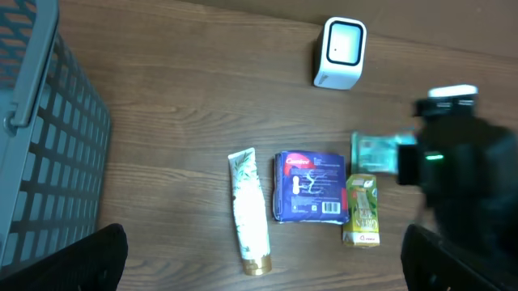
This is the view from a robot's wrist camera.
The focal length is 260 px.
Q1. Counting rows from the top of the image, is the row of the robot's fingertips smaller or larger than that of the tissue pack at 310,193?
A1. larger

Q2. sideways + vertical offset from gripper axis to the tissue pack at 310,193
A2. right: 8.6 cm and down: 20.3 cm

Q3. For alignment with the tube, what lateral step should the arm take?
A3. left: 2.0 cm

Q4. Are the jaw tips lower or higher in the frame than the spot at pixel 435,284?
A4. higher

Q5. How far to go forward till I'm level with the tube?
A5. 28.3 cm

